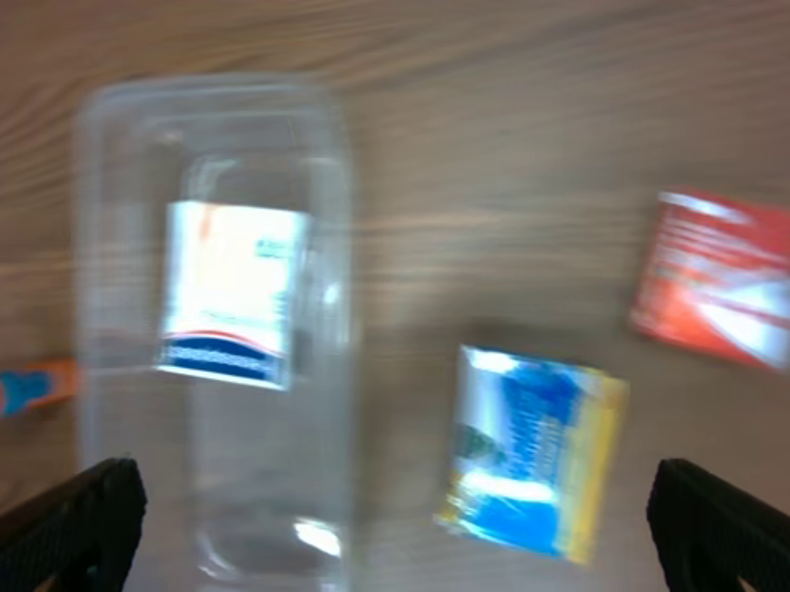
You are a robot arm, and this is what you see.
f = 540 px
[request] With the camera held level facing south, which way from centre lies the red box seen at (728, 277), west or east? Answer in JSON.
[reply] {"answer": "west"}
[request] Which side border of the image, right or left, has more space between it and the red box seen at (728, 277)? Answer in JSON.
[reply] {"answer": "left"}
